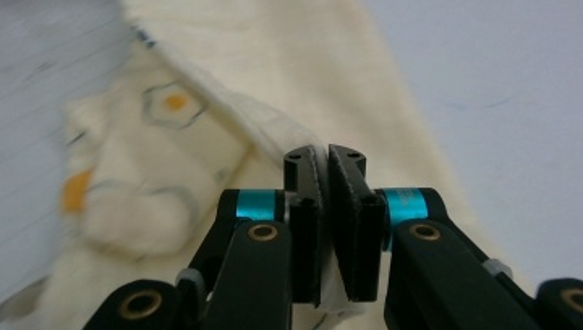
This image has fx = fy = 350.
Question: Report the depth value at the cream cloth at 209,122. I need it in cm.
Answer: 16.1 cm

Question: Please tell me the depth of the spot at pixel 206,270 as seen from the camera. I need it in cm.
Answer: 6.9 cm

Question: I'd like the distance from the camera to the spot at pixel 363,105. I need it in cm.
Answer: 17.7 cm

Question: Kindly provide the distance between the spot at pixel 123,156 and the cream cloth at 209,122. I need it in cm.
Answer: 3.9 cm

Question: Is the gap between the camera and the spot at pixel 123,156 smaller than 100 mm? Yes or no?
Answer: no

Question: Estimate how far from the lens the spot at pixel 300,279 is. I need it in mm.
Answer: 81 mm

